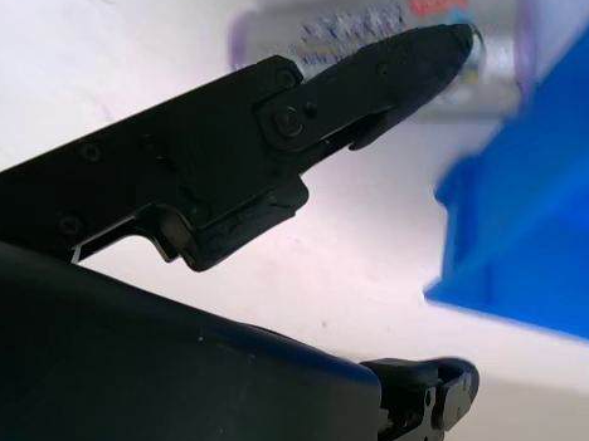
Which one's nearer, the spot at pixel 556,29 or the roll @ 487,32?
Options: the spot at pixel 556,29 | the roll @ 487,32
the roll @ 487,32
Next, the distance between the spot at pixel 467,172 and the roll @ 487,32.
Options: 53 millimetres | 112 millimetres | 241 millimetres
112 millimetres
Find the depth of the spot at pixel 268,34.
Options: 199 millimetres | 46 millimetres | 96 millimetres | 415 millimetres
199 millimetres
Depth reading at the spot at pixel 467,172?
Options: 259 millimetres | 140 millimetres | 41 millimetres | 76 millimetres
259 millimetres
At what distance from the camera does the spot at pixel 583,103 appear?
Options: 270 millimetres | 165 millimetres
165 millimetres
